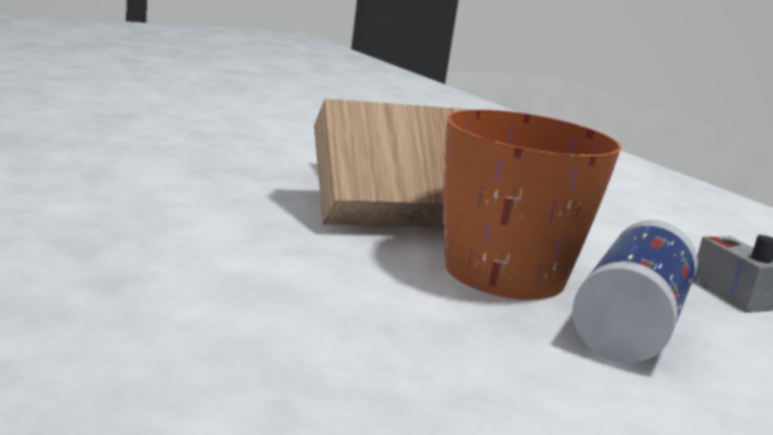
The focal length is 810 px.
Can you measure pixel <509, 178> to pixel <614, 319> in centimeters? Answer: roughly 12.0 cm
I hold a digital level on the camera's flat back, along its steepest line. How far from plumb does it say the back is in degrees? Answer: roughly 19 degrees
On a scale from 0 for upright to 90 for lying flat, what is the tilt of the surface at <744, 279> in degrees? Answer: roughly 0 degrees
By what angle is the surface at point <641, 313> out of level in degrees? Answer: roughly 90 degrees
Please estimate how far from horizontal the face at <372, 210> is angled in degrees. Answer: roughly 47 degrees
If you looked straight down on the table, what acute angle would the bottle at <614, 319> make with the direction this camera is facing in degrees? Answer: roughly 24 degrees
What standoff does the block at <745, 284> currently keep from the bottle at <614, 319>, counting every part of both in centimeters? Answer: roughly 2.1 cm
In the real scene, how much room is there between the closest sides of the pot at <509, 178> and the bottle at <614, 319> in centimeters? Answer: roughly 1.8 cm
